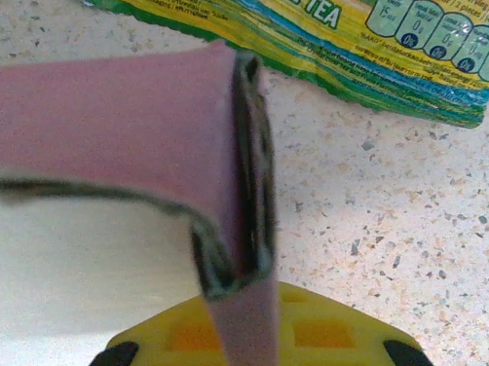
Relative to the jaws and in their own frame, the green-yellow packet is 3 centimeters to the right, 6 centimeters up and 4 centimeters forward.
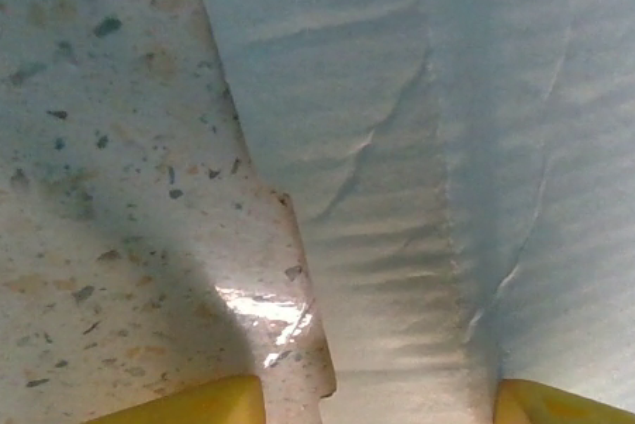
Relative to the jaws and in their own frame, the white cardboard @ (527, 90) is 2 centimeters to the right, 5 centimeters up and 2 centimeters forward.
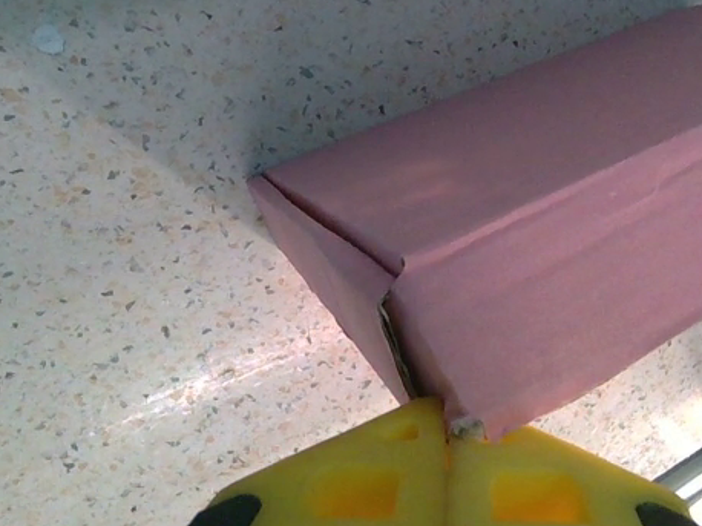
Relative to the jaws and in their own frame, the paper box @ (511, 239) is 1 centimeter to the right, 3 centimeters up and 1 centimeter forward.
